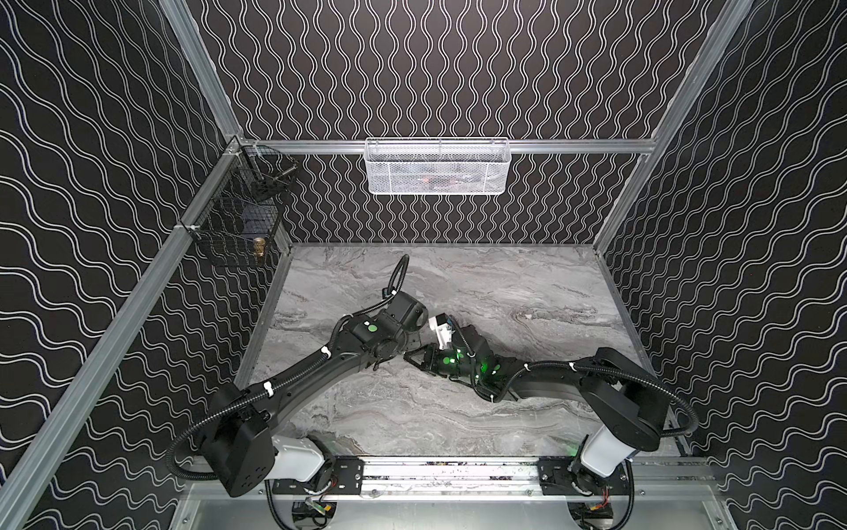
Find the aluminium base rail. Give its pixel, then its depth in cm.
(453, 475), 76.9 cm
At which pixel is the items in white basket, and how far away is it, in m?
(434, 183), 0.908 m
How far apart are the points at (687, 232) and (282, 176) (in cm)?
108.3
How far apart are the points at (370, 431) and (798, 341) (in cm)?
87.1
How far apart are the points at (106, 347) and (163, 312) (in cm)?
15.4
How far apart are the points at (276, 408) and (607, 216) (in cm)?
117.2
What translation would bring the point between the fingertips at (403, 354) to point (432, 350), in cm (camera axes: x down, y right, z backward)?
-2.7, 7.0, 8.3
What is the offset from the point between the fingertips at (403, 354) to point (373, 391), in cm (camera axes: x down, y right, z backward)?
11.6, -8.5, -7.0
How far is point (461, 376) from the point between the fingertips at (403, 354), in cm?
16.4
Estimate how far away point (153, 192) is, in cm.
66.0
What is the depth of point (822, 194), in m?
0.536
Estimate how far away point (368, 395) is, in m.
0.882
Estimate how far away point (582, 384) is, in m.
0.497
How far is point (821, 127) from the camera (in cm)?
54.2
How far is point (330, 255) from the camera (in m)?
1.193
